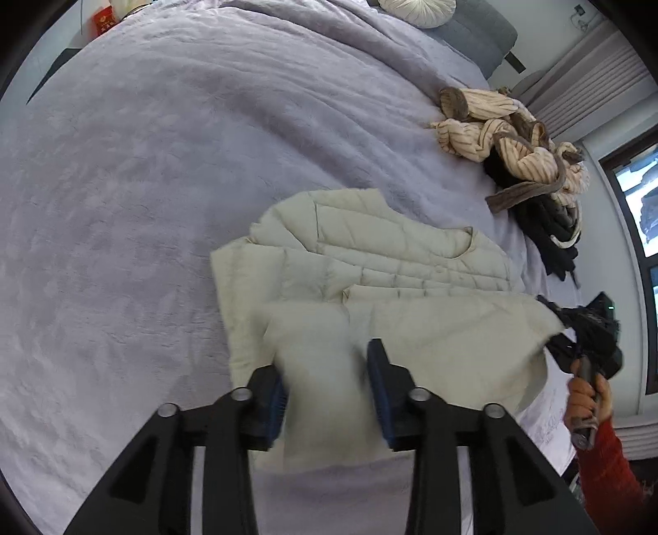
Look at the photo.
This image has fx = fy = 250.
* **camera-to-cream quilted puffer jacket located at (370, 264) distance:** 260 mm
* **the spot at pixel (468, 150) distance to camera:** 408 mm
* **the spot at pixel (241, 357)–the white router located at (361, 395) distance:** not in view
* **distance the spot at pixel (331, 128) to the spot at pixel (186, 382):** 352 mm
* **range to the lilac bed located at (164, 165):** 221 mm
